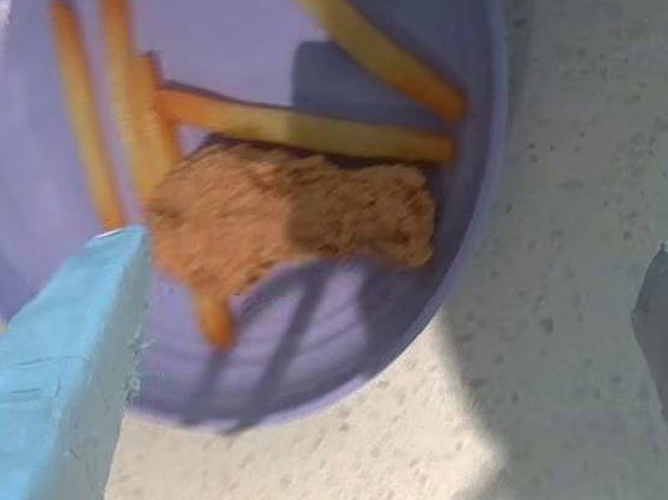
- What's the camera's distance to the spot at pixel (137, 34)? I need it in m. Reply in plain English.
- Depth: 0.251 metres.
- From where this photo was taken, how far away is the spot at pixel (376, 128)? I need it in m. Reply in plain English.
- The camera is 0.222 metres from the spot at pixel (376, 128).
- Give me the depth of the spot at pixel (263, 61). I need it in m. Reply in plain English.
- 0.238 metres or so.
- what depth is the spot at pixel (461, 344) at
I need it in m. Reply in plain English.
- Maybe 0.234 metres.
